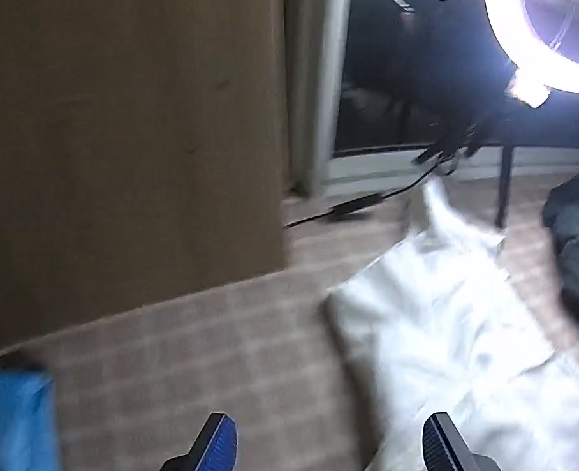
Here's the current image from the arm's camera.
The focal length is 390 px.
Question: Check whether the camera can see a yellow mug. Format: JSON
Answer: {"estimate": false}

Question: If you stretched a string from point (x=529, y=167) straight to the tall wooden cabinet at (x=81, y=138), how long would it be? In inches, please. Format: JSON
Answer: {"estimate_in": 26.9}

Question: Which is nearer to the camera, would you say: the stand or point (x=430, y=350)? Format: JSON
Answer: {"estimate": "point (x=430, y=350)"}

